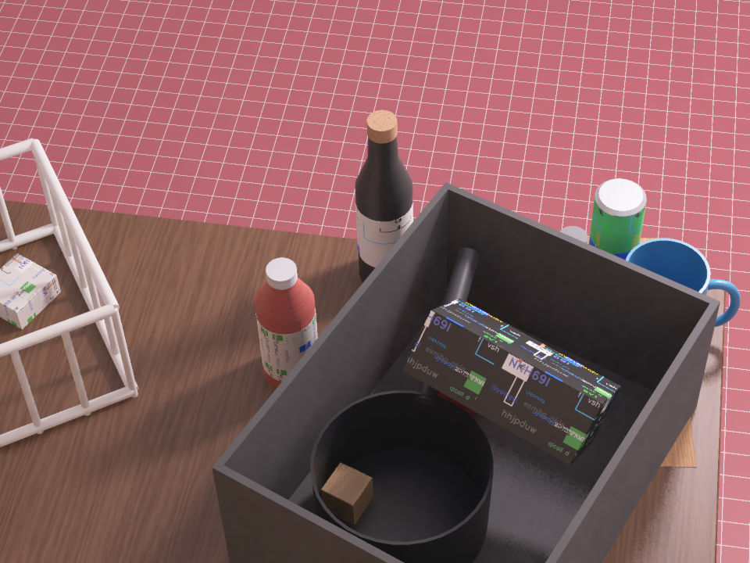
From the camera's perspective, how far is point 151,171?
2.730 metres

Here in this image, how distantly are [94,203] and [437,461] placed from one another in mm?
1271

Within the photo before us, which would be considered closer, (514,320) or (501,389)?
(501,389)

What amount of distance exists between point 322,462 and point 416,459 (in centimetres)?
11.2

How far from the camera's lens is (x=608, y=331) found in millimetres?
1603

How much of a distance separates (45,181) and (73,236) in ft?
0.506

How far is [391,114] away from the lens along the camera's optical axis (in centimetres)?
157.4

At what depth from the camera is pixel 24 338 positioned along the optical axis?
1.510 metres

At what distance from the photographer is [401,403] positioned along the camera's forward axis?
5.021 ft

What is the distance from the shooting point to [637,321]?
5.138ft

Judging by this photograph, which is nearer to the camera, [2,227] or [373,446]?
[373,446]

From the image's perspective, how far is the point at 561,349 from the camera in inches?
65.60

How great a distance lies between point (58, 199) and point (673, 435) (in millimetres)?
667

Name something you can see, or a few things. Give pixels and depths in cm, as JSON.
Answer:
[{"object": "pot", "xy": [413, 465], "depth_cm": 157.3}]

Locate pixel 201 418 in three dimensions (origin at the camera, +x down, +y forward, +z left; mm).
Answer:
(141, 1625, 178)

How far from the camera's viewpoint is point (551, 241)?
155.5 cm

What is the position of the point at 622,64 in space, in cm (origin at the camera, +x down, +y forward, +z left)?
(-39.4, 287.5, -44.9)

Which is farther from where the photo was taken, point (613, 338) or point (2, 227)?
point (2, 227)
